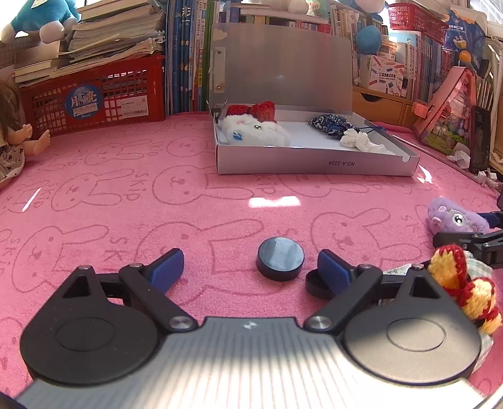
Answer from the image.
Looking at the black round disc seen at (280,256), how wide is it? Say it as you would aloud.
three centimetres
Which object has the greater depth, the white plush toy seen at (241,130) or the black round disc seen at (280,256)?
the white plush toy
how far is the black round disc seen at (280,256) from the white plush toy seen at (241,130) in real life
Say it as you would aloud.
eighteen centimetres
